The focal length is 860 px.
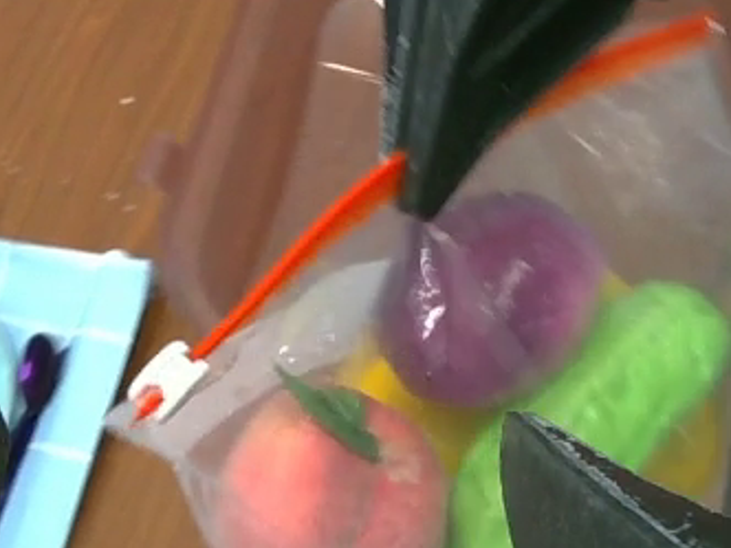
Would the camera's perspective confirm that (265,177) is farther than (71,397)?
Yes

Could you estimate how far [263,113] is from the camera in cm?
63.0

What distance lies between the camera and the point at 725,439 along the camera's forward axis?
492 mm

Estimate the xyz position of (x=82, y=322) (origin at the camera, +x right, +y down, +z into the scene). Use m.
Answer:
(-0.202, 0.035, 0.597)

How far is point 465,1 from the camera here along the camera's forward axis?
0.20m

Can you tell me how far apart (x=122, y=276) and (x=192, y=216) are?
86mm

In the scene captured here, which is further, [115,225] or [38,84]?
[38,84]

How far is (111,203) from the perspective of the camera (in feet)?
2.15

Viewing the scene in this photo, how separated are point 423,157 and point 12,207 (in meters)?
0.55

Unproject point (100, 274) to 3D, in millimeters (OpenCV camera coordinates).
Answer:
(-194, 0, 613)

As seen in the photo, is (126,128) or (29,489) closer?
(29,489)

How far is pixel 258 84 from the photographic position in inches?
24.43

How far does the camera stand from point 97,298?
0.60m

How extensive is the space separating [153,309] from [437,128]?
429mm

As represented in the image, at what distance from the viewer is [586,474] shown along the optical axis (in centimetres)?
11.5

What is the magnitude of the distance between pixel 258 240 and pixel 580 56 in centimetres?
40.2

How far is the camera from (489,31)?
207 millimetres

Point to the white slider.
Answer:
[168, 379]
